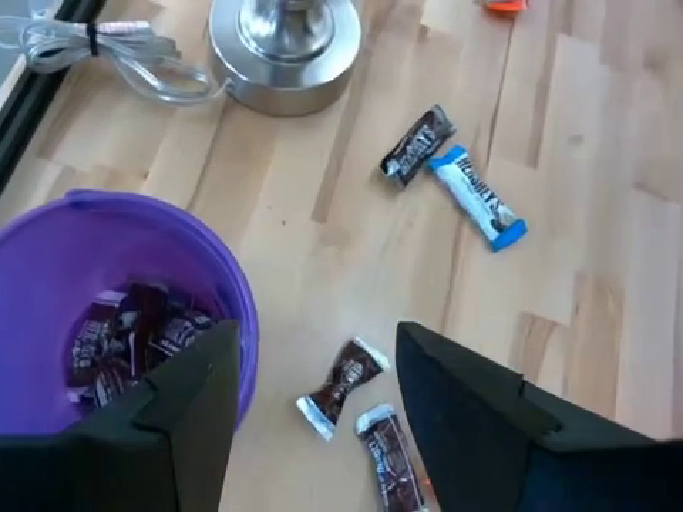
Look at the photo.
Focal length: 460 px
Going 0.09 m along the direction the fingers point: short of the purple basket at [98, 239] still? Reply YES or NO. -> YES
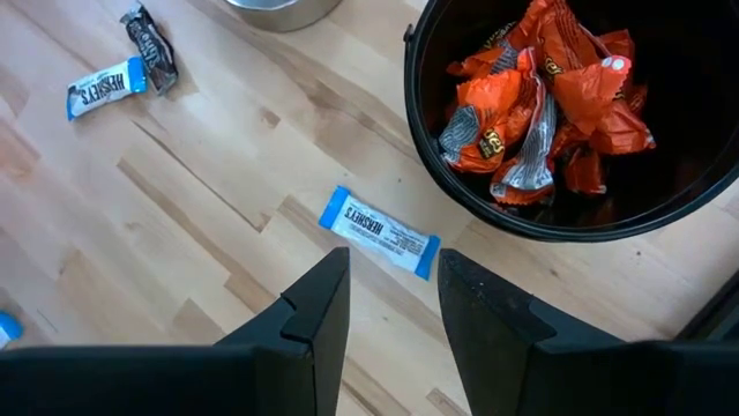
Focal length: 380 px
Going 0.13 m along the direction the fingers point: short of the round black cup still? Reply YES or NO. -> NO
